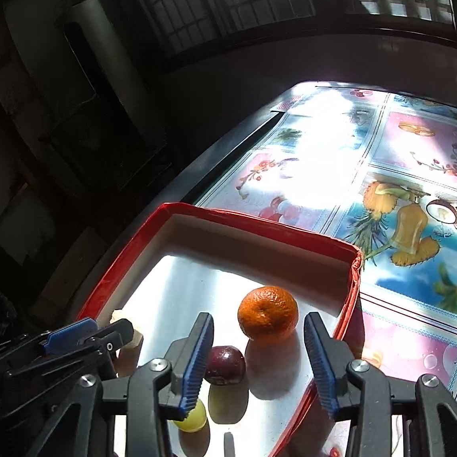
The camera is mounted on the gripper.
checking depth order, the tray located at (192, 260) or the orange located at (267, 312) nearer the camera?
The orange
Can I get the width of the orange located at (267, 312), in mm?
35 mm
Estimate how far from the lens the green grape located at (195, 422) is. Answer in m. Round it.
0.12 m
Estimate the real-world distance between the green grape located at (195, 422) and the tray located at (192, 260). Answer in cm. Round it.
14 cm
